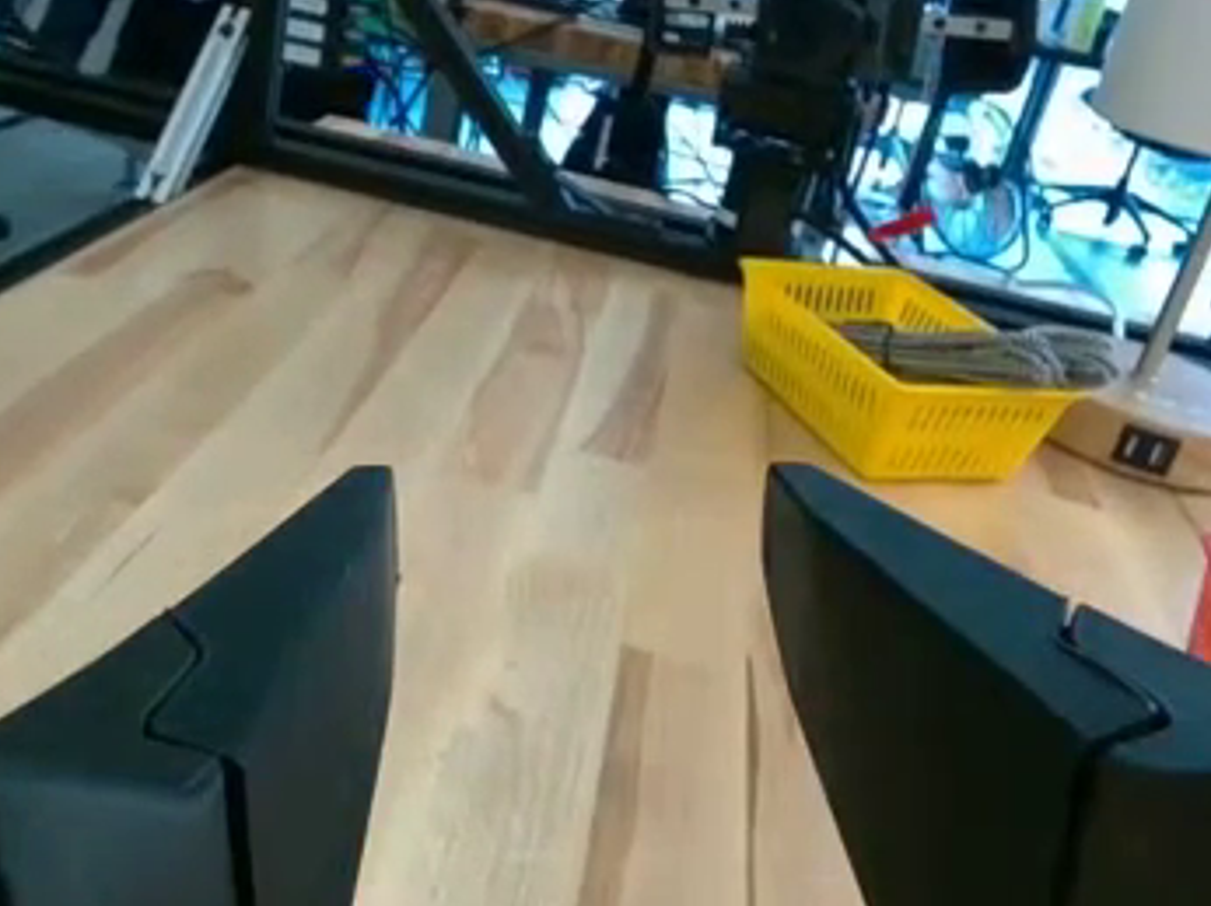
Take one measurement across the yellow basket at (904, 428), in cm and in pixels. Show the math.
Actual size ≈ 16.5 cm
Edge pixels: (744, 268), (1015, 467)
Apparent size = √((1015 - 744)² + (467 - 268)²) = 336 px
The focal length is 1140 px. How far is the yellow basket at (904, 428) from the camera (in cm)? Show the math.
Distance = focal length × actual size / apparent size = 1140 × 16.5 / 336 = 56.0 cm
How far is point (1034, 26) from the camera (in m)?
0.55
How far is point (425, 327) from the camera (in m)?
0.60
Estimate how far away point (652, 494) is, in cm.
48.4
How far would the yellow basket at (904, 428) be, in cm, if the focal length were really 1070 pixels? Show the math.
Distance = focal length × actual size / apparent size = 1070 × 16.5 / 336 = 52.5 cm
